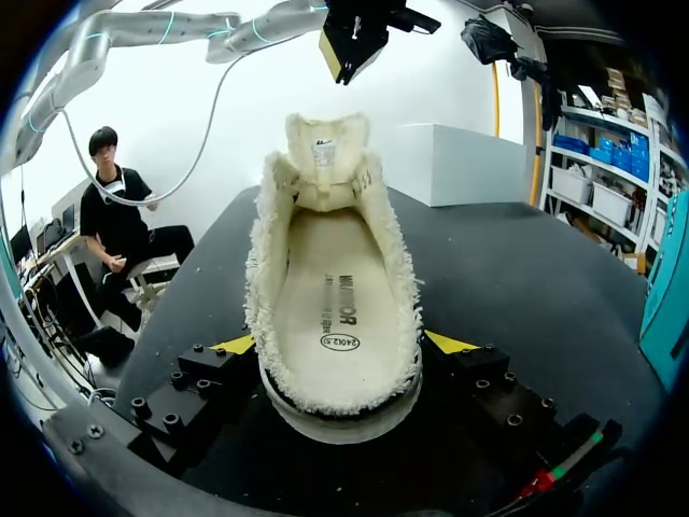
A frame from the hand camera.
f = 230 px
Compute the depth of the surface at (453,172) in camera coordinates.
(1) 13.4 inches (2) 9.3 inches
(1) 13.4 inches
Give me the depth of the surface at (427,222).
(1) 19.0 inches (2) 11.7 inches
(2) 11.7 inches
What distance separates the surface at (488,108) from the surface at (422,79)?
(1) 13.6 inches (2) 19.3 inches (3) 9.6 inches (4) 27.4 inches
(2) 19.3 inches
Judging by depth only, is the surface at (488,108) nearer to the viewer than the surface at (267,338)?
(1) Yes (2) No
(2) No
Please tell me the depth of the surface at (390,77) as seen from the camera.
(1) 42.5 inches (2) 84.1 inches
(1) 42.5 inches
